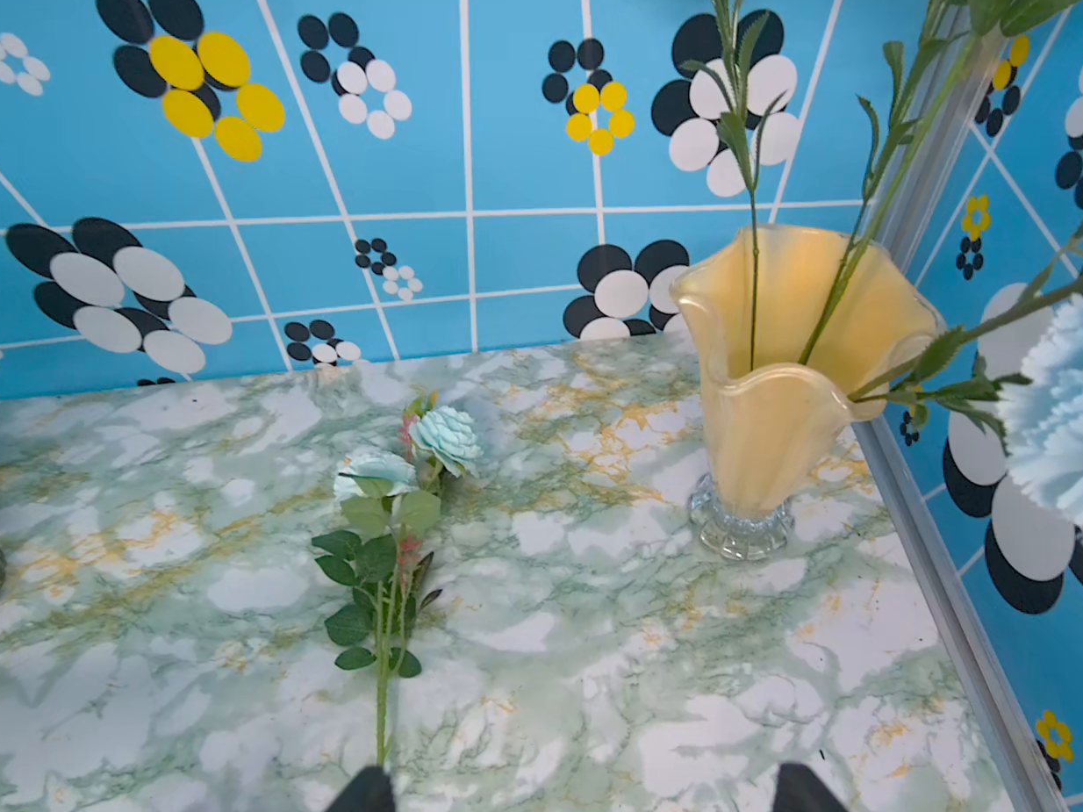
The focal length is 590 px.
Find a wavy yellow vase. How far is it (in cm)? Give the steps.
Position in the image: (777, 411)
Endpoints: (682, 313), (840, 431)
Apparent span = √((840 − 682)² + (431 − 313)²) = 197 px
Physical span ≈ 11.0 cm
Depth = focal length × physical span ÷ apparent span = 590 × 11.0 ÷ 197 = 32.9 cm
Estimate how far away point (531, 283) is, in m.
0.603
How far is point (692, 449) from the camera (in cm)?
57.3
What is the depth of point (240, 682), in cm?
46.0
